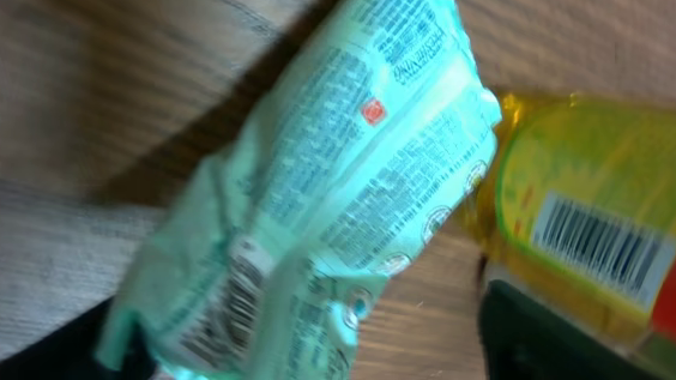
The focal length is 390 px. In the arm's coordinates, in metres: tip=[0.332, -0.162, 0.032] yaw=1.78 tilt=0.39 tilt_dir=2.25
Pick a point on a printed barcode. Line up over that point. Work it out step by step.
Printed barcode: at (621, 252)
Spot straight below the gripper: (264, 231)
Gap right in the image ≈ 0.069 m
Gap up in the image ≈ 0.015 m, ignoring height (the point only appears below the landing spot because of the viewpoint)
Image right, in the arm's axes = (cos(yaw), sin(yaw)) = (cos(1.78), sin(1.78)) = (-0.208, 0.978)
Image up, in the arm's axes = (-sin(yaw), cos(yaw)) = (-0.978, -0.208)
Move = gap right · image right + gap up · image up = 0.069 · (-0.208, 0.978) + 0.015 · (-0.978, -0.208) = (-0.029, 0.064) m
Target = tip + move = (0.332, -0.162) + (-0.029, 0.064) = (0.303, -0.098) m
Length of the move = √((-0.029)² + 0.064²) = 0.070 m
Lined up already (within 0.02 m)? 0.070 ≥ 0.02, so no
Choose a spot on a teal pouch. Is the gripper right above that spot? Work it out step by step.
Teal pouch: at (309, 211)
Spot straight below the gripper: (264, 231)
Gap right in the image ≈ 0.001 m
Gap up in the image ≈ 0.023 m
Image right, in the arm's axes = (cos(yaw), sin(yaw)) = (cos(1.78), sin(1.78)) = (-0.208, 0.978)
Image up, in the arm's axes = (-sin(yaw), cos(yaw)) = (-0.978, -0.208)
Move = gap right · image right + gap up · image up = 0.001 · (-0.208, 0.978) + 0.023 · (-0.978, -0.208) = (-0.023, -0.004) m
Target = tip + move = (0.332, -0.162) + (-0.023, -0.004) = (0.309, -0.166) m
Length of the move = √((-0.023)² + (-0.004)²) = 0.023 m
Lined up (within 0.02 m)? 0.023 ≥ 0.02, so no
